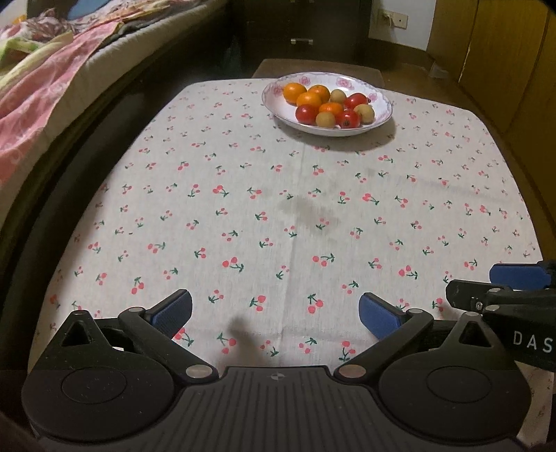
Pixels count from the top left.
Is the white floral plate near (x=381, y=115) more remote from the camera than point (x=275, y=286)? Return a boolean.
True

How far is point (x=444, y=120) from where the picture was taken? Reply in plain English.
Point (x=444, y=120) sits 0.349 m from the camera.

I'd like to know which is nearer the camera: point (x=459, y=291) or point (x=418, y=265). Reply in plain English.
Between point (x=459, y=291) and point (x=418, y=265), the lens is nearest to point (x=459, y=291).

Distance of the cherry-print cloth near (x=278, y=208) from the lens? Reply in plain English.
The cherry-print cloth near (x=278, y=208) appears at a camera distance of 0.260 m.

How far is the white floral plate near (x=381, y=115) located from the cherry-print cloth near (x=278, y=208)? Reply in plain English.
A string stretched from the white floral plate near (x=381, y=115) to the cherry-print cloth near (x=278, y=208) would measure 0.210 m.

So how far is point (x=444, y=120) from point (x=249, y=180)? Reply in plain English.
Point (x=249, y=180) lies at a distance from point (x=444, y=120) of about 0.356 m.

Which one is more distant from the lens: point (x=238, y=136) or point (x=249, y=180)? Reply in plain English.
Of point (x=238, y=136) and point (x=249, y=180), the one with the larger depth is point (x=238, y=136).

